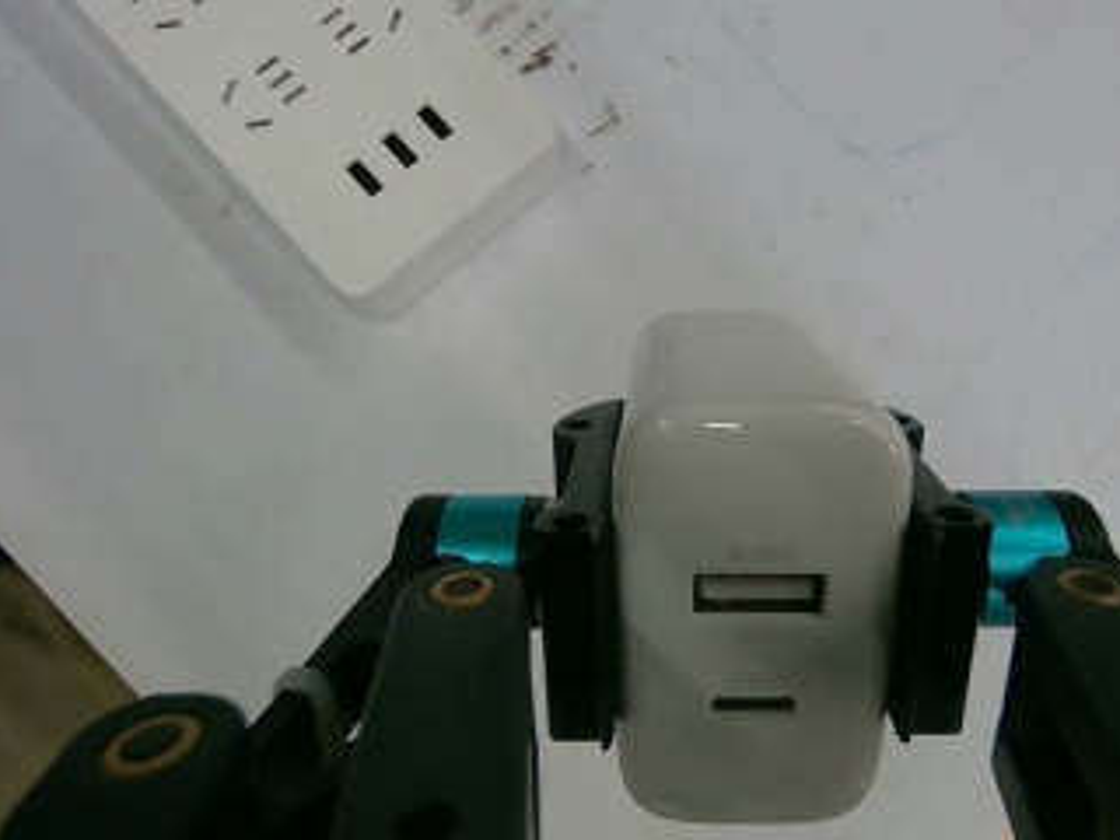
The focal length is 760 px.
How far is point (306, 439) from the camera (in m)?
0.25
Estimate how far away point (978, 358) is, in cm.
28.0
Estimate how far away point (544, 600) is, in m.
0.08
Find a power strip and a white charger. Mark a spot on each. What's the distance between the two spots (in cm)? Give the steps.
Power strip: pixel (379, 138), depth ≈ 23.4 cm
White charger: pixel (761, 491), depth ≈ 7.6 cm
Gap in the image plane ≈ 13.3 cm
Depth gap = 23.4 - 7.6 = 15.8 cm
Distance = sqrt(gap in the image plane^2 + depth gap^2) = sqrt(13.3^2 + 15.8^2) = 20.7 cm
